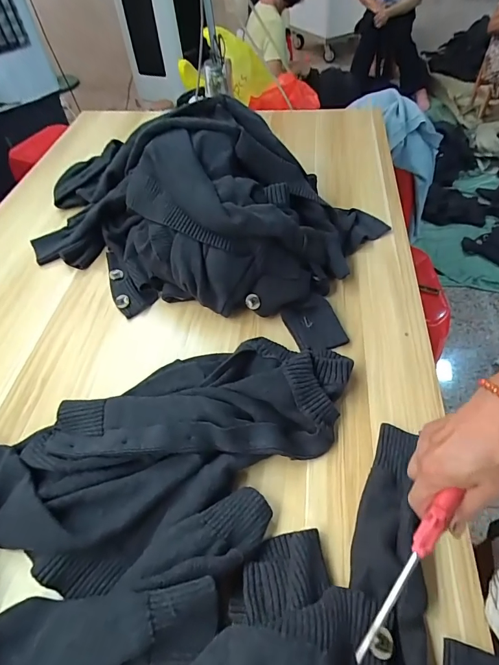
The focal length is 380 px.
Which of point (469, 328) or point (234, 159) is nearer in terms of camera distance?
point (234, 159)

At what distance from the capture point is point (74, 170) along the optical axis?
3.105ft

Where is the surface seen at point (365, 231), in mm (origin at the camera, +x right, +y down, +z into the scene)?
(246, -214, 812)

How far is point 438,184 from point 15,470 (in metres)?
2.285

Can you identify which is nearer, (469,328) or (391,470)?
(391,470)

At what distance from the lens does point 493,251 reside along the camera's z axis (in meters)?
1.740

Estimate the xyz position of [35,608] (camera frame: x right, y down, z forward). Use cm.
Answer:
(-24.3, 31.3, 43.6)

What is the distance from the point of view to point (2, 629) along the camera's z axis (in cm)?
40.5

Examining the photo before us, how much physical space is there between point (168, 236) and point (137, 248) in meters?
0.074

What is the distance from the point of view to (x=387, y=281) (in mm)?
778

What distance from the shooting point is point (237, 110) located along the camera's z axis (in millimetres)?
717

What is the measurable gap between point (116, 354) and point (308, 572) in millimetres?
458

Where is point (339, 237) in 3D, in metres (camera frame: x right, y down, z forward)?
(0.175, -0.185, 0.748)

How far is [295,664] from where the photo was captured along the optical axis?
0.336m

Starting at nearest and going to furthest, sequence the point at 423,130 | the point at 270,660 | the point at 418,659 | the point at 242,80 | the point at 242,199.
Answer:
the point at 270,660 < the point at 418,659 < the point at 242,199 < the point at 242,80 < the point at 423,130

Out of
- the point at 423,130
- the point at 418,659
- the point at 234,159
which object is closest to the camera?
the point at 418,659

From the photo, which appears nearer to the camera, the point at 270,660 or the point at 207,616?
the point at 270,660

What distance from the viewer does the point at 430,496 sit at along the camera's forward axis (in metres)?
0.361

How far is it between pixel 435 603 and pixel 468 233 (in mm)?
1823

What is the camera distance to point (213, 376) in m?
0.559

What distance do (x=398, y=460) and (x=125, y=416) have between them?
37.1 cm

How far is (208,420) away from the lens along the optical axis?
50.7 centimetres

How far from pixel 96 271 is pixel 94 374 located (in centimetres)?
23.6
